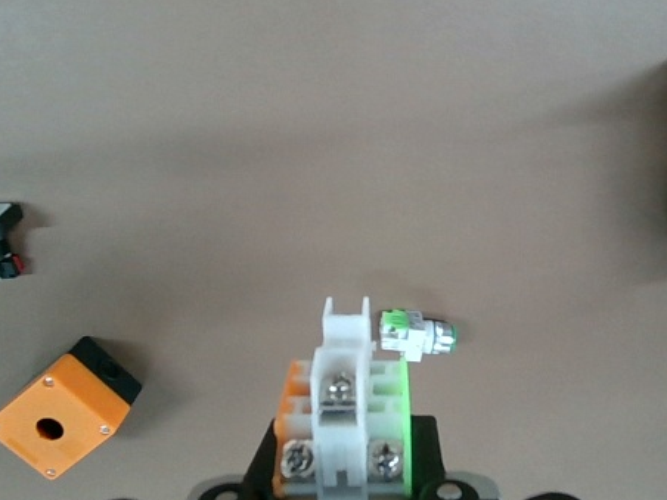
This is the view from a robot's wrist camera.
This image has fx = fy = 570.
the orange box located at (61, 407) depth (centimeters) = 47.3
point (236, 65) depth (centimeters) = 43.5
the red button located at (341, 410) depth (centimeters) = 12.3
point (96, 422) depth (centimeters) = 47.7
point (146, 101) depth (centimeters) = 44.8
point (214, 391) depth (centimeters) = 54.1
